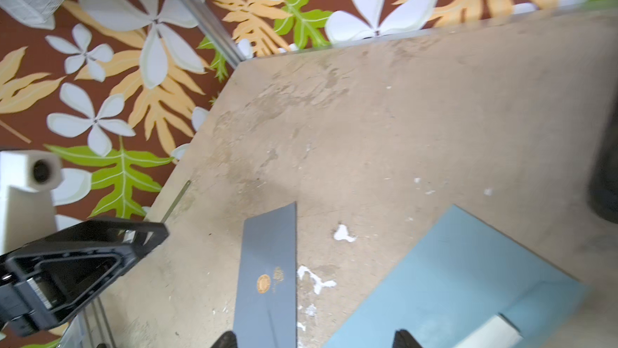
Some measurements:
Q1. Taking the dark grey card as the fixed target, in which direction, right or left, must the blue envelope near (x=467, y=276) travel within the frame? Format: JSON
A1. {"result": "left"}

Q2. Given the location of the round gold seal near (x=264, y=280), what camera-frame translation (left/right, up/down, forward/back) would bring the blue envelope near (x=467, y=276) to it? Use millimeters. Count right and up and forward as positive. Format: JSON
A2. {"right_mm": -221, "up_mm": -38, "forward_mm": 122}

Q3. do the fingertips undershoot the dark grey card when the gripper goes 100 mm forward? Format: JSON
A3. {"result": true}

